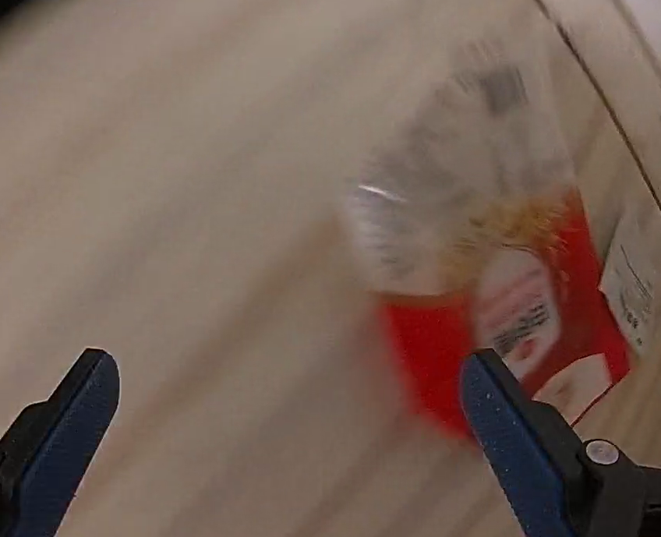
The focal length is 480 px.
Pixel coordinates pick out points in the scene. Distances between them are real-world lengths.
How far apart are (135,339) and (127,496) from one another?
0.08 metres

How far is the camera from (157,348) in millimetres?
211

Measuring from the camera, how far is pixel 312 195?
0.803 feet

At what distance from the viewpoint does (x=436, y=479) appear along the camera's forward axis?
26.7 cm

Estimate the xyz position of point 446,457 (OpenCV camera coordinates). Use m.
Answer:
(0.072, 0.116, 0.269)

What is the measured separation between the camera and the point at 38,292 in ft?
0.62

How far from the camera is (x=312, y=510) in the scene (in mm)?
236

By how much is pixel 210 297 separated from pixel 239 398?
0.05 metres

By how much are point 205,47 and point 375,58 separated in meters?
0.10

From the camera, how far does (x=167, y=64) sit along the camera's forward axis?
21.4 cm

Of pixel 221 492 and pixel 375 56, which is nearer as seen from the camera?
pixel 221 492

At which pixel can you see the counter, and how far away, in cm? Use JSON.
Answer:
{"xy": [129, 198], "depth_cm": 20.7}

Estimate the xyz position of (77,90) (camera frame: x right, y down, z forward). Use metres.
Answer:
(-0.122, -0.085, 0.196)

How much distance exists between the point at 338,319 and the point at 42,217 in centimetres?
15.6

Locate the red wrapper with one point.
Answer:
[518, 307]

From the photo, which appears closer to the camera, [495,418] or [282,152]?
[495,418]

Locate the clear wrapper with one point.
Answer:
(456, 174)

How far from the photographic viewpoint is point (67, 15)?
19.2 centimetres

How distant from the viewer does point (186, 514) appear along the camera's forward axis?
211 mm

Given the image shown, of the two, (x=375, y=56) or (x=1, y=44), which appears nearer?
(x=1, y=44)
